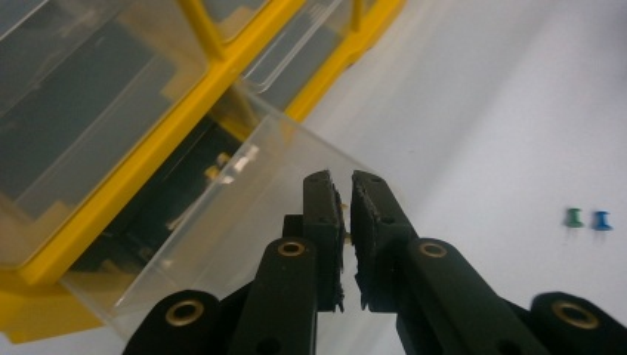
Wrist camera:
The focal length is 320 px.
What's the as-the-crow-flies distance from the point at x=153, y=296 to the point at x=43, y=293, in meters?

About 0.039 m apart.

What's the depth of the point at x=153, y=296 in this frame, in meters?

About 0.145 m.

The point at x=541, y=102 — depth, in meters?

Looks like 0.262 m.

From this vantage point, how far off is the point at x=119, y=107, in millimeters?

Somewhere near 121 mm.

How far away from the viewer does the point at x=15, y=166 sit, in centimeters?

The camera is 10.2 cm from the point at x=15, y=166.

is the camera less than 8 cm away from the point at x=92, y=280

No.

